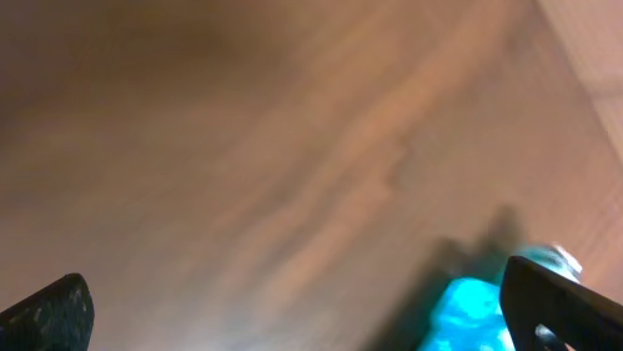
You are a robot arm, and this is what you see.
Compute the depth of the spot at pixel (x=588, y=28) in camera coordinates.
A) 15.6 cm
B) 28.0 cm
B) 28.0 cm
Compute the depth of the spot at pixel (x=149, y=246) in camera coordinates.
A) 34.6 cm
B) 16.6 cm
B) 16.6 cm
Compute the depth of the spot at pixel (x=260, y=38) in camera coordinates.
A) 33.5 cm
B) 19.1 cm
B) 19.1 cm
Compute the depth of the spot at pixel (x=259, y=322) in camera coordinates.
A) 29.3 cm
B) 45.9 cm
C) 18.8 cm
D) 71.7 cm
C) 18.8 cm
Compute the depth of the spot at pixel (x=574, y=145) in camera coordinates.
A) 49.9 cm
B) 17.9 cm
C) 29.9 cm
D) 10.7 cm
C) 29.9 cm
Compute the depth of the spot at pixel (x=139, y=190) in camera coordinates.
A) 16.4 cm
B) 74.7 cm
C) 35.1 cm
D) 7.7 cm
A) 16.4 cm
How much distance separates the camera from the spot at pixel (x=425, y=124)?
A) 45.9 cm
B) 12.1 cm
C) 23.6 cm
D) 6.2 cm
C) 23.6 cm
